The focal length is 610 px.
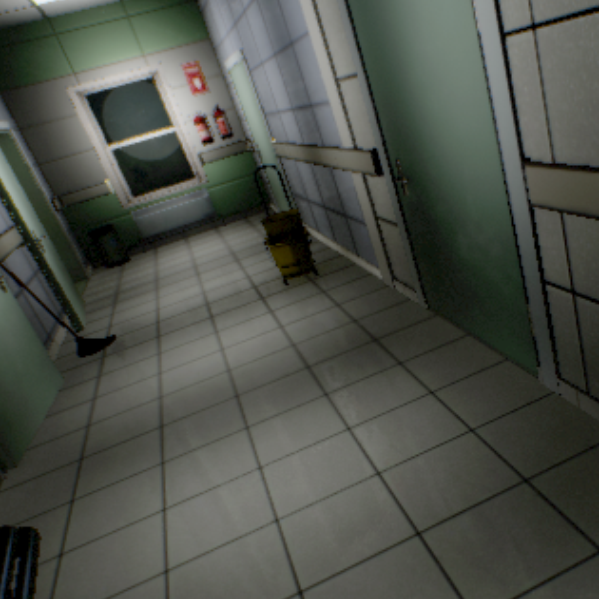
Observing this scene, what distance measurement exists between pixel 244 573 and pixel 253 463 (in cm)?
84

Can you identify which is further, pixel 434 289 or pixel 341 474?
pixel 434 289

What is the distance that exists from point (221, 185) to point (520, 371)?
8225 millimetres

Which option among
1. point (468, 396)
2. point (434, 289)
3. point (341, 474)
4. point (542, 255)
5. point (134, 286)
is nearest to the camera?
point (542, 255)

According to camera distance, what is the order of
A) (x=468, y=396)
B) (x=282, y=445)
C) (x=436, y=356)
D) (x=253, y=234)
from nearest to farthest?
(x=468, y=396) → (x=282, y=445) → (x=436, y=356) → (x=253, y=234)

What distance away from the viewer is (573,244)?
7.59 ft

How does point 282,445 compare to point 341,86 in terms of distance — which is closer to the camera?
point 282,445

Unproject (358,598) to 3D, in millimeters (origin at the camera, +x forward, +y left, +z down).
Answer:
(2072, -210, 1081)

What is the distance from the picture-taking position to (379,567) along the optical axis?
217 centimetres

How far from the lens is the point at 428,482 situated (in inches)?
100

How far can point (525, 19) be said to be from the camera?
7.19 feet

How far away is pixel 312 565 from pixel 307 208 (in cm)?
585

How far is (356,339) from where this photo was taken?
4354 millimetres

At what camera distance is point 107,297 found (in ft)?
27.2

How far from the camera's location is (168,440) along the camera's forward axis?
385 centimetres

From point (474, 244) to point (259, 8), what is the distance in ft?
13.1

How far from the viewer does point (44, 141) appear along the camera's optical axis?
10.2 meters

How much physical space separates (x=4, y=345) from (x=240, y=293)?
2286 millimetres

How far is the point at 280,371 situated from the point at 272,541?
5.84 ft

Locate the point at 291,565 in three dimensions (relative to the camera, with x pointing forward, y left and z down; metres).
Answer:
(2.37, 0.03, 1.07)

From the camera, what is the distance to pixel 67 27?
9903 mm

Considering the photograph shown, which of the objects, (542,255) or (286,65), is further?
(286,65)

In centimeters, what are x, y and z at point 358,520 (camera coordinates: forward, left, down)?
(248, -25, 94)
